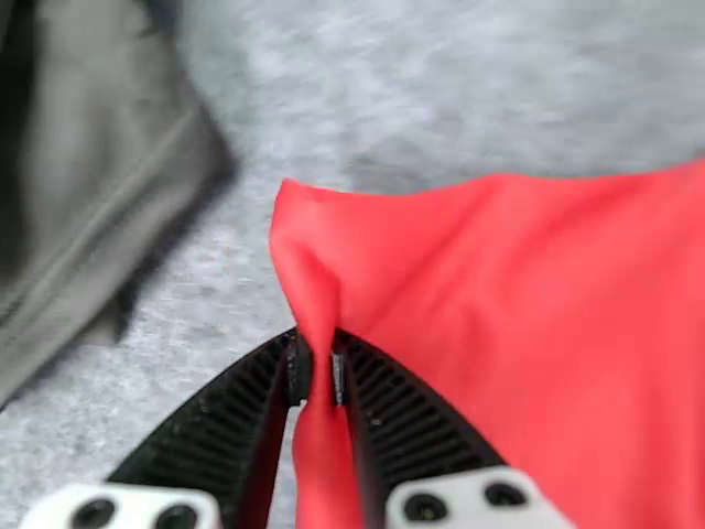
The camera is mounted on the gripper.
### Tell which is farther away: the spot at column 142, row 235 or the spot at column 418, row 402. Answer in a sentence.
The spot at column 142, row 235 is the more distant one.

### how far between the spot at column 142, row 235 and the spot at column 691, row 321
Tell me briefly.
Just about 14.9 cm.

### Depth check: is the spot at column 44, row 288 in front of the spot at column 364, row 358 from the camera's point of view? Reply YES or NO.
NO

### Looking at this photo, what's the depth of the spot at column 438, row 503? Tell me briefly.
Close to 7.1 cm.

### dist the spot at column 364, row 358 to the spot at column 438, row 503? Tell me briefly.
Best guess: 4.4 cm.

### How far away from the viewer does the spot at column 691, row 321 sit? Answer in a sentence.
It's 13.6 cm away.

